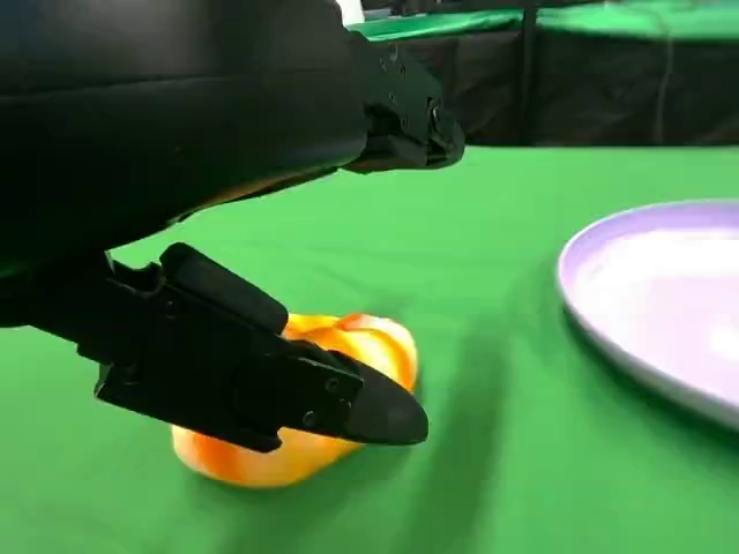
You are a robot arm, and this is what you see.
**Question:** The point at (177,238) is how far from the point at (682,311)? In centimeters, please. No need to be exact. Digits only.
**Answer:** 38

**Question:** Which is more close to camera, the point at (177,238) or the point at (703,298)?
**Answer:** point at (703,298)

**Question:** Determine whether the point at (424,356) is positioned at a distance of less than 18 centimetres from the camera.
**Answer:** No.

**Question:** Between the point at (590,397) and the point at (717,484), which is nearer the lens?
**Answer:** point at (717,484)

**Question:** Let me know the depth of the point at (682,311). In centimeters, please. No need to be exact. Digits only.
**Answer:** 23

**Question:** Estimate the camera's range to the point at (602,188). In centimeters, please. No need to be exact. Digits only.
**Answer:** 38

